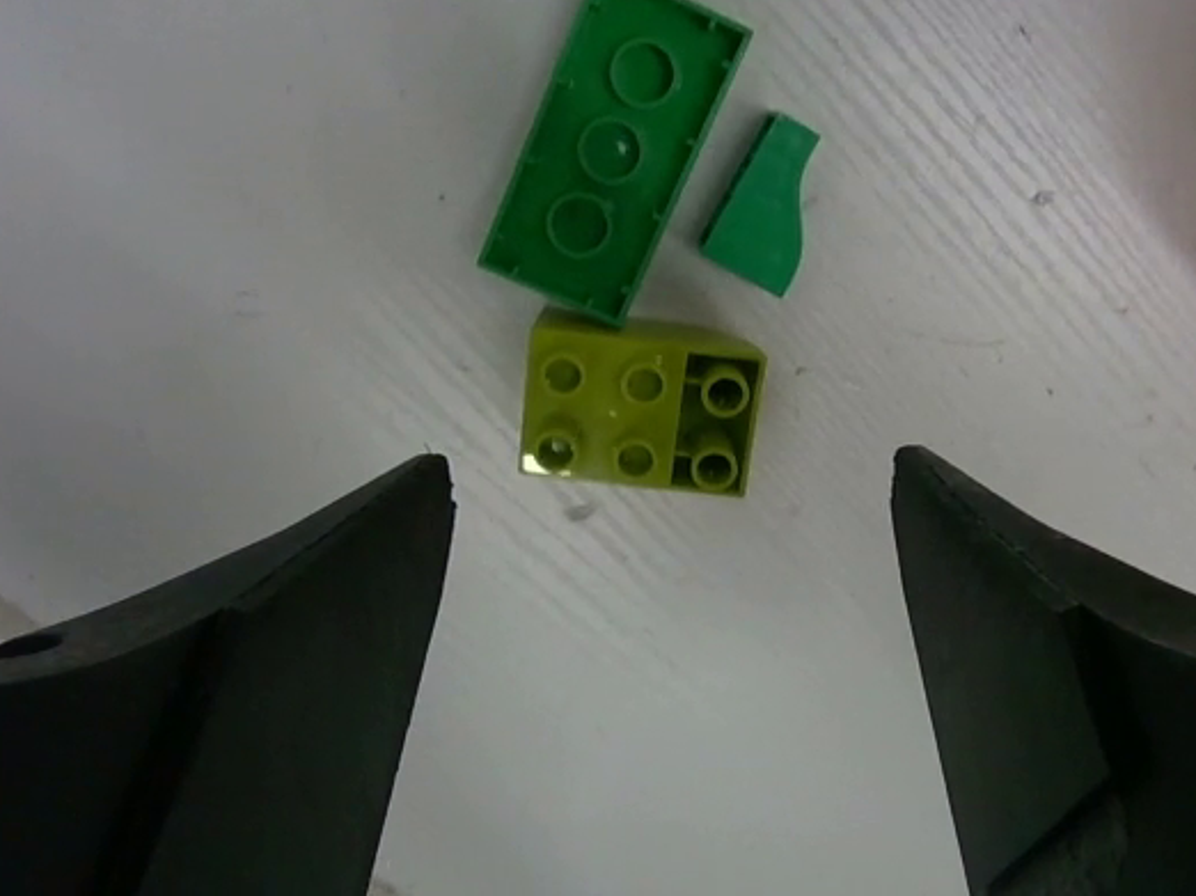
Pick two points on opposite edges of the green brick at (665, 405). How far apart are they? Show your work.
Actual size ≈ 4.7 cm
Edges: (524, 391), (757, 415)
Size in the image = √((757 - 524)² + (415 - 391)²) = 234 px
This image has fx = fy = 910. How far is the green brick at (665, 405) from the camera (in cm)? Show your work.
Depth = focal length · actual size / size in the image = 910 · 4.7 / 234 = 18.3 cm
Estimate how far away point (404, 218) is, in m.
0.190
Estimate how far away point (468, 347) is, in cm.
19.8
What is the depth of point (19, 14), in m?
0.176
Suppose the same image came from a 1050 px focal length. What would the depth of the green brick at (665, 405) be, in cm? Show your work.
Depth = focal length · actual size / size in the image = 1050 · 4.7 / 234 = 21.1 cm
